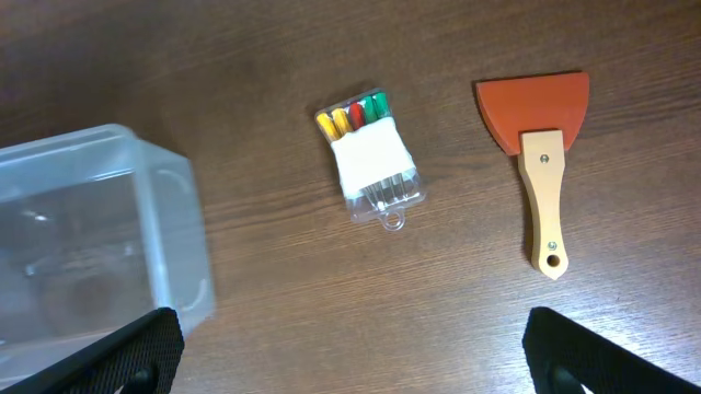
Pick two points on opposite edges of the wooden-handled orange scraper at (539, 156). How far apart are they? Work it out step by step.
True size ≈ 18.1 cm
Endpoints: (531, 78), (552, 278)
Size in the image = sqrt((552 - 531)^2 + (278 - 78)^2) = 201 px
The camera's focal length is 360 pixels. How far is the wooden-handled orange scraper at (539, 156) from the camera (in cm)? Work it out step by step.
Depth = focal length * true size / size in the image = 360 * 18.1 / 201 = 32.4 cm
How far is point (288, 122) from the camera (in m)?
0.357
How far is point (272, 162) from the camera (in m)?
0.357
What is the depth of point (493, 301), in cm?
32.6
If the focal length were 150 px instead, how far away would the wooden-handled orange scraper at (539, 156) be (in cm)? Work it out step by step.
Depth = focal length * true size / size in the image = 150 * 18.1 / 201 = 13.5 cm
